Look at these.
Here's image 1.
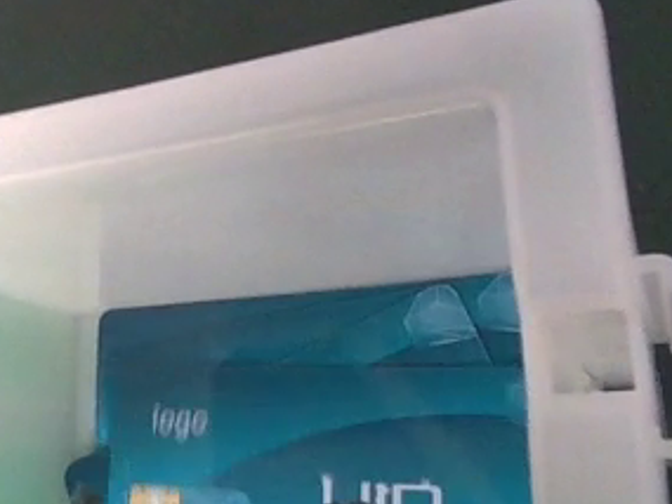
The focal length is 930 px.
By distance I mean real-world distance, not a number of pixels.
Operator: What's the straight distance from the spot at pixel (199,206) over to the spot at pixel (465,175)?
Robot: About 3.4 centimeters
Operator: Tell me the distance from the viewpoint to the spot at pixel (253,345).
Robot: About 17.2 centimeters
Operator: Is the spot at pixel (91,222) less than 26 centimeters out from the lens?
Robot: Yes
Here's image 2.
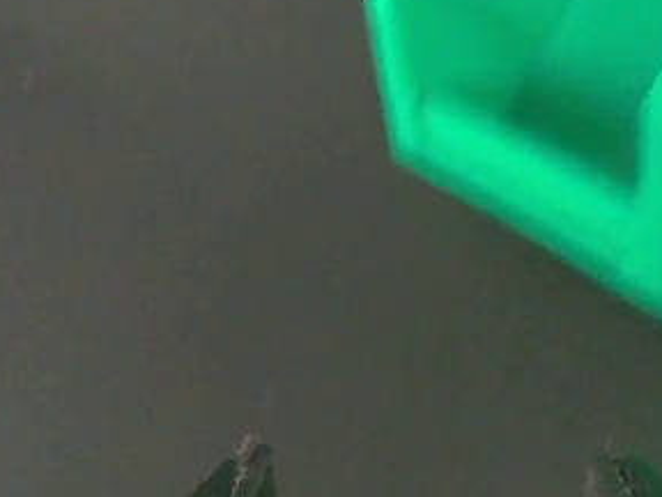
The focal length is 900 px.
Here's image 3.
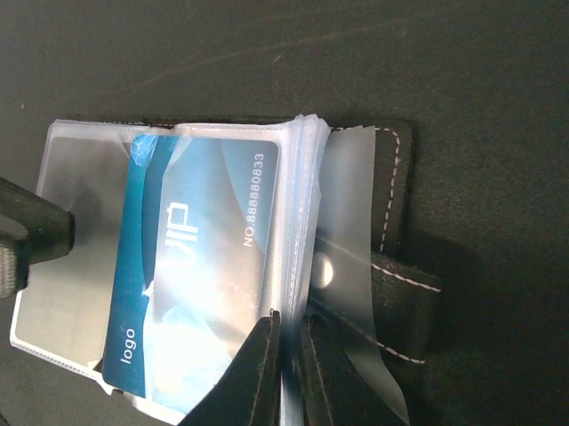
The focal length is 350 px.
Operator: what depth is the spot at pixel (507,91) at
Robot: About 8.8 centimeters
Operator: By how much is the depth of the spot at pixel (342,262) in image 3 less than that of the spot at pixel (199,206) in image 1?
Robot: 3.5 centimeters
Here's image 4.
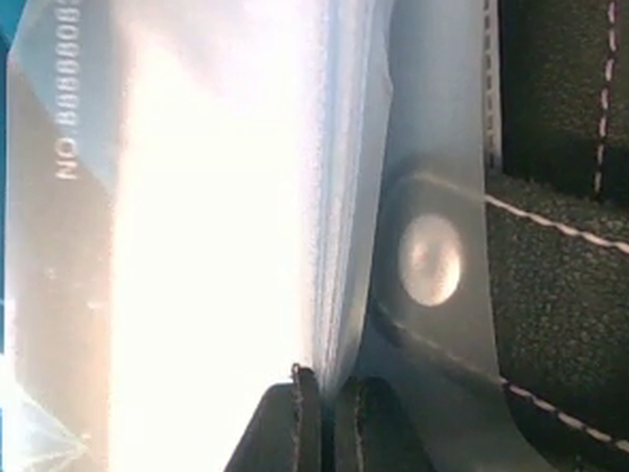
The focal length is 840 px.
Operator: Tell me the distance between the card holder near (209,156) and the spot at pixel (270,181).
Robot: About 1.0 centimeters
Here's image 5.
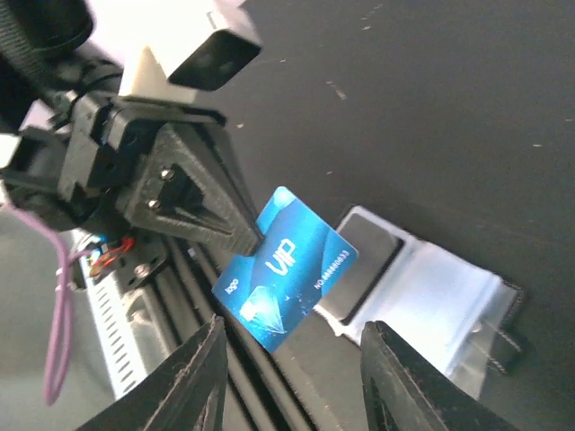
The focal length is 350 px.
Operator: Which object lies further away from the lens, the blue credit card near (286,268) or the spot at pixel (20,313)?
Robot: The spot at pixel (20,313)
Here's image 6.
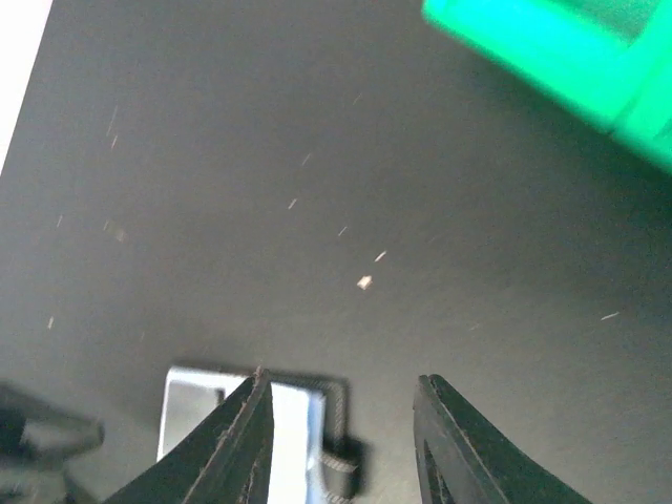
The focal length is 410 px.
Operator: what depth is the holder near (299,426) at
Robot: About 23.0 centimeters
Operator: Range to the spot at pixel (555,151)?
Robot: About 20.4 centimeters
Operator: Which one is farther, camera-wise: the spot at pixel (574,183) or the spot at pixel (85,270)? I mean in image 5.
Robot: The spot at pixel (85,270)
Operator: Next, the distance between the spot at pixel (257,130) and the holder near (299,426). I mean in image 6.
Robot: About 21.5 centimeters
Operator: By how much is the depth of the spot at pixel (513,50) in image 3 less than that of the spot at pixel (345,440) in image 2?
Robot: 24.7 centimeters
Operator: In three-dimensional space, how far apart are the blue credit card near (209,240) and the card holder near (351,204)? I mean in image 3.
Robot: About 4.3 centimeters
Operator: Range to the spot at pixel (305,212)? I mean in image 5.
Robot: About 18.0 centimeters
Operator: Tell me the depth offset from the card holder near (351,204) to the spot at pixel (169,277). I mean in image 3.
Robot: About 2.3 centimeters
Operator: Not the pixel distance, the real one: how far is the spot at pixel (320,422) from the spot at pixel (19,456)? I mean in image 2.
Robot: About 20.3 centimeters
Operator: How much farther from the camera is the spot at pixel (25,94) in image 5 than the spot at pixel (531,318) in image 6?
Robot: 4.0 centimeters
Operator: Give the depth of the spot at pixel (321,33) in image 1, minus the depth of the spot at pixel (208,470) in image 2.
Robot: -18.7 centimeters
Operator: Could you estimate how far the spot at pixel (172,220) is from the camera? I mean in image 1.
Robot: About 12.7 centimeters
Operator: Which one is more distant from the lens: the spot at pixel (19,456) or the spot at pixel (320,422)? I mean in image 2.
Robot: The spot at pixel (19,456)
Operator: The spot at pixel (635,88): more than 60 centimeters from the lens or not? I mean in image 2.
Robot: No
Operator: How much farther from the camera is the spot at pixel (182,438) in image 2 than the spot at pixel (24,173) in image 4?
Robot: 28.7 centimeters
